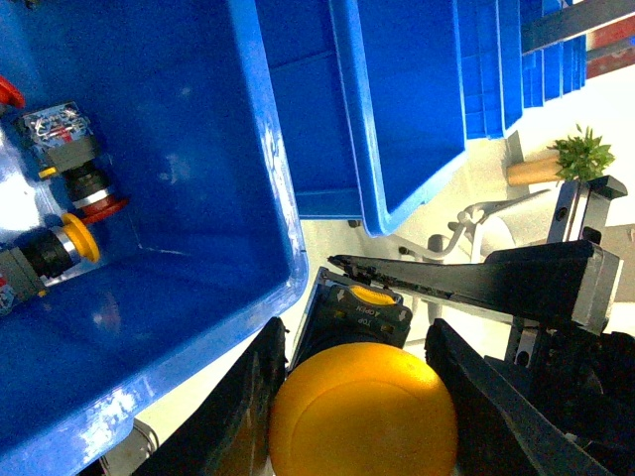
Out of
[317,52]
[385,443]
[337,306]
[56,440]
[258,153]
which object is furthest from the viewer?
[317,52]

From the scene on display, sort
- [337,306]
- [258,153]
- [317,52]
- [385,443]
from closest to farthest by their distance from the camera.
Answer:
[385,443], [337,306], [258,153], [317,52]

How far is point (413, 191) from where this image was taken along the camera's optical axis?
397 millimetres

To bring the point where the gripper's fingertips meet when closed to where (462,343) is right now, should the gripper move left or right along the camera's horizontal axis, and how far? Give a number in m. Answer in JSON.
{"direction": "right", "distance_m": 0.023}

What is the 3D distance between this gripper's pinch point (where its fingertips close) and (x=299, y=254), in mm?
128

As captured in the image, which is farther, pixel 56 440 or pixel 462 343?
pixel 56 440

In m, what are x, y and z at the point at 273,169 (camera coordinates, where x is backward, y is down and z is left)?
(-0.212, -0.040, 0.023)

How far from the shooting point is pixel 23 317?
0.799ft

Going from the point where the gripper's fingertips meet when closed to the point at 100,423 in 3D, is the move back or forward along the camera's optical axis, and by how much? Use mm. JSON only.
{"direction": "forward", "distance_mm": 49}

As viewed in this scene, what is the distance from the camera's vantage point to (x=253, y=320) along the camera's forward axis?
20.8cm

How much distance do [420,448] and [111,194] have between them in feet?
0.95

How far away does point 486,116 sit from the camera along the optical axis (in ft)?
2.27

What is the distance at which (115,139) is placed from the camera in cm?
28.5

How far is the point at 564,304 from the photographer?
136mm

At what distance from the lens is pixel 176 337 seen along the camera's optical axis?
0.19m

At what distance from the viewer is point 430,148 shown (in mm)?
574

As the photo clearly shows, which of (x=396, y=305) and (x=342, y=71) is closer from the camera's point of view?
(x=396, y=305)

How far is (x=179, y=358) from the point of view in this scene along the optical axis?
17.6 cm

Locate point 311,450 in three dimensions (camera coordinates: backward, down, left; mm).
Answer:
(-72, 38, 1)

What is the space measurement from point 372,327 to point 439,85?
0.54 meters

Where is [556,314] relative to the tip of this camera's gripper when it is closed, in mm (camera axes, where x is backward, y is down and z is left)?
(-35, 3, -74)

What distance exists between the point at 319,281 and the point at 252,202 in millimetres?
130

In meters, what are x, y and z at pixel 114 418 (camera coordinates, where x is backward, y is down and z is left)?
(-0.155, 0.069, 0.080)

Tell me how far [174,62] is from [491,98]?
61.2cm

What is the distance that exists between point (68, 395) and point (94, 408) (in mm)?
17
